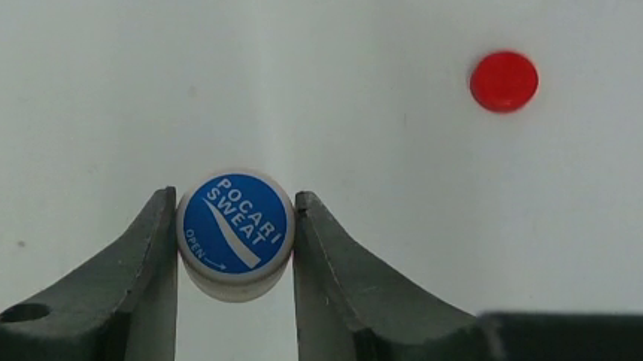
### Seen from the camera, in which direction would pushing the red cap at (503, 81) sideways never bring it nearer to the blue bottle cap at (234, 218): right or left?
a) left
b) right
b

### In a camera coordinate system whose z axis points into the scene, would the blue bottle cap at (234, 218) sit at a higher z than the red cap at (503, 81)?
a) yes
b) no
b

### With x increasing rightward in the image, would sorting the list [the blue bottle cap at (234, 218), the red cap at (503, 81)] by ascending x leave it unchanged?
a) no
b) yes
b

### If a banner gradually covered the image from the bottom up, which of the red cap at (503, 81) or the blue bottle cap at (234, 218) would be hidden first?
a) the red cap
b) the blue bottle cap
b

